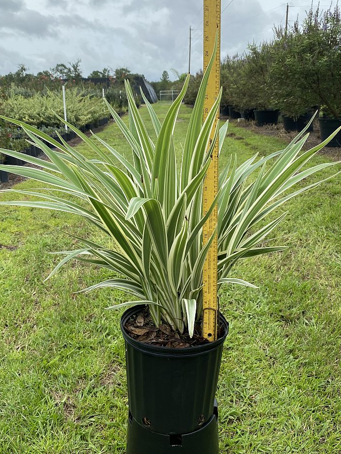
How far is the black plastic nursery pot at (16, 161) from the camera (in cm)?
545.7
